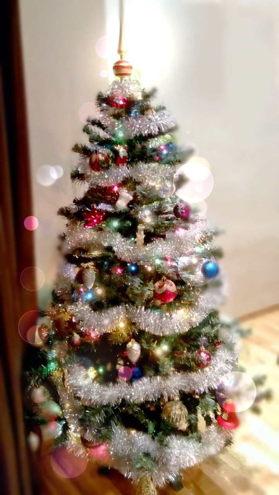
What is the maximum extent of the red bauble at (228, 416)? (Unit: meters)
0.084 m
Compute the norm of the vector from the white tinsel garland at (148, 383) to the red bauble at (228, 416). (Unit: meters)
0.280 m
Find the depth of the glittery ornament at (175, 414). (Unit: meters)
1.157 m
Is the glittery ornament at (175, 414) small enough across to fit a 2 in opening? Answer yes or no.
No
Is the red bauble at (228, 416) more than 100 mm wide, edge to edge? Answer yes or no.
No
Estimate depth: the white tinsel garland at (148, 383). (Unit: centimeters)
114.4 cm
